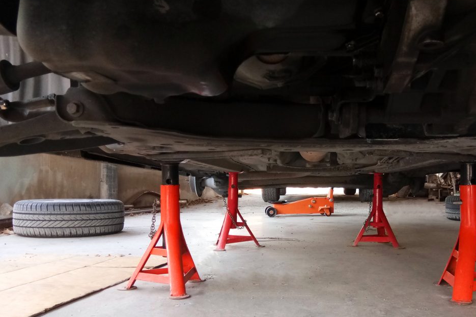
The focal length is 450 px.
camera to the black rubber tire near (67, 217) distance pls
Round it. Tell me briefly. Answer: Looks like 2.3 meters.
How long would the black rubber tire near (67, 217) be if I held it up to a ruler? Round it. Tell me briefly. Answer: Estimated 0.6 meters.
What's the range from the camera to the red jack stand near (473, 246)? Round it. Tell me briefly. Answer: I'd say 1.3 meters.
